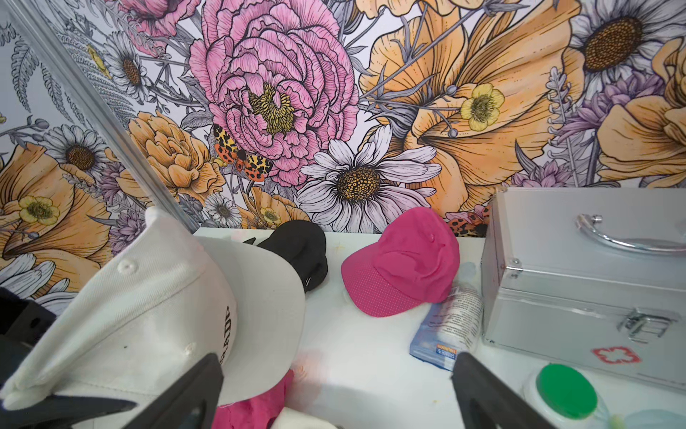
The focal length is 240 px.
In reality, the cap at (x=398, y=273) is 201 mm wide.
Checking the cap at (x=398, y=273) against the green lid at (x=565, y=389), the one with less depth is the green lid.
